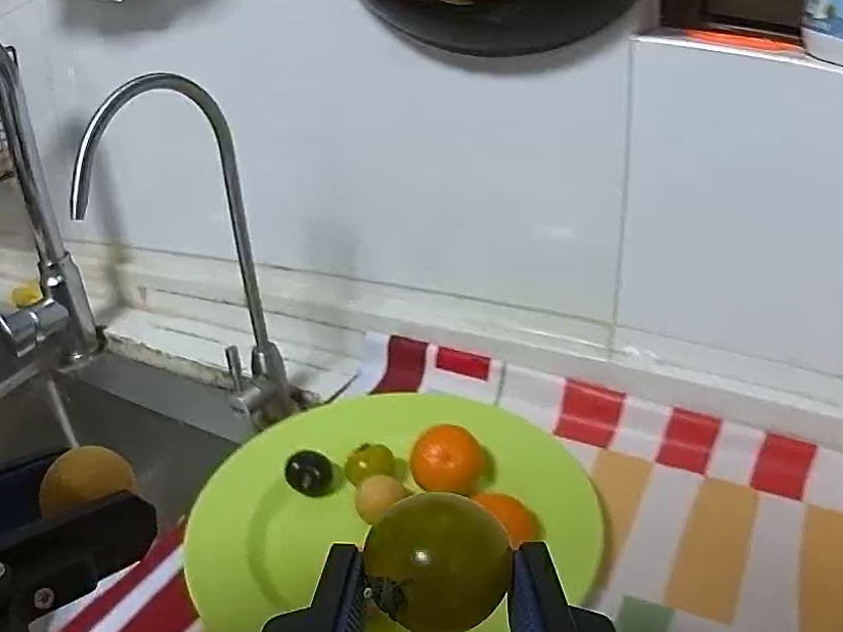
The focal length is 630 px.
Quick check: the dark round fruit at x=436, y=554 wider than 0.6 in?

Yes.

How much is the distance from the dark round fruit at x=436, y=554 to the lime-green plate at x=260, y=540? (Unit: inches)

Approx. 10 in.

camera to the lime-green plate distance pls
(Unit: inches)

Approx. 13 in.

